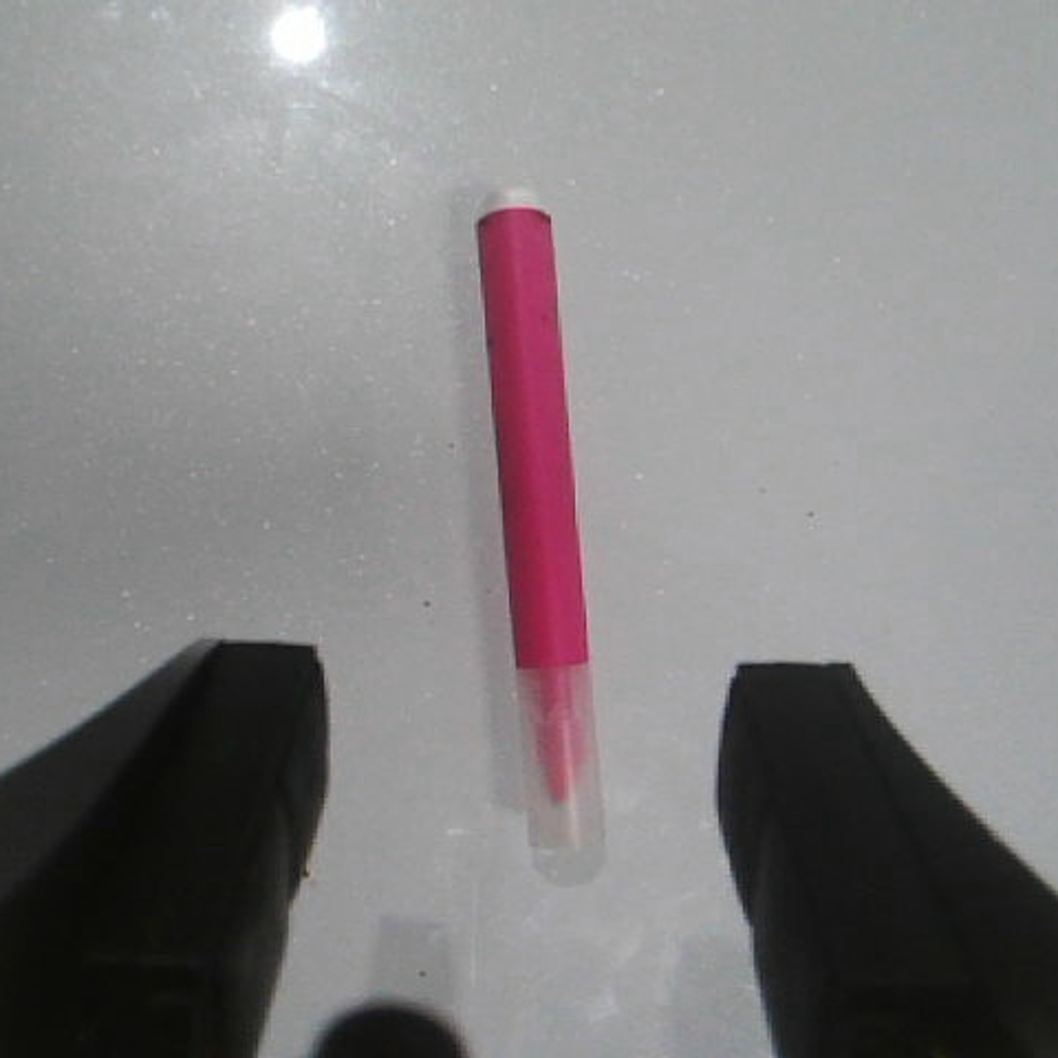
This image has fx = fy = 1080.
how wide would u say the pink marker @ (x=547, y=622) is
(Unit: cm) Probably around 1.4 centimetres.
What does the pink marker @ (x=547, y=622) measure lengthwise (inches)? I'd guess 5.5 inches.
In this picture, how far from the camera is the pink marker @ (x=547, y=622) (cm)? 21.4 centimetres from the camera.
